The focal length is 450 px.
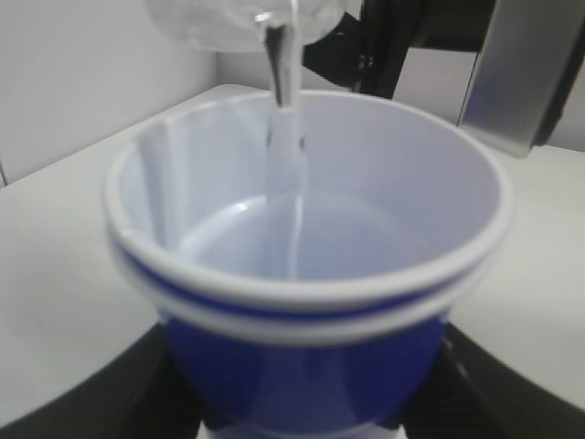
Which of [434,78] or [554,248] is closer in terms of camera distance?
[554,248]

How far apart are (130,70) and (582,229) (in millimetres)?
505

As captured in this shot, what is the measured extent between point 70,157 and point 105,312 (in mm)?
245

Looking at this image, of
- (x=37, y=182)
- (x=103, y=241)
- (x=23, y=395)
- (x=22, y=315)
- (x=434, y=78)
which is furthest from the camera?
(x=434, y=78)

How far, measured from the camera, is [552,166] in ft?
1.782

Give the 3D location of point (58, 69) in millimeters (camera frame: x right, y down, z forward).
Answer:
(-225, -129, 436)

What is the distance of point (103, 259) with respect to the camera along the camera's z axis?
1.120 feet

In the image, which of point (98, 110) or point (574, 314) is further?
point (98, 110)

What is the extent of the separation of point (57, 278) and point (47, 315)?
3.7 centimetres

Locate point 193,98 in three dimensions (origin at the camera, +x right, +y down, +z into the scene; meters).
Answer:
(-0.148, -0.158, 0.671)

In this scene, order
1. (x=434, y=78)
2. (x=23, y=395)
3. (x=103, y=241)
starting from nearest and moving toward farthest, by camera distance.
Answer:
1. (x=23, y=395)
2. (x=103, y=241)
3. (x=434, y=78)

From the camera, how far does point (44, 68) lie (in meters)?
0.422

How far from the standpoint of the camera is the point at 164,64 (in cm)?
58.8

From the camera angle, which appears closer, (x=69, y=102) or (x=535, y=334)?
(x=535, y=334)

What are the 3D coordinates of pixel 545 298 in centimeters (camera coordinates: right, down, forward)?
(18.9, 7.0, 33.9)

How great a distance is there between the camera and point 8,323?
28.3 cm

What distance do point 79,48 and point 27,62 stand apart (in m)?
0.061

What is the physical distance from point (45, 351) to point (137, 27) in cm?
39.3

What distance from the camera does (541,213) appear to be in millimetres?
446

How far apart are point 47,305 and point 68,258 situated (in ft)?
0.166

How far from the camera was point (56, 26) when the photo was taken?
16.65 inches

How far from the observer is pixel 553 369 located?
11.09 inches

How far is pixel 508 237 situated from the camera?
0.404 m
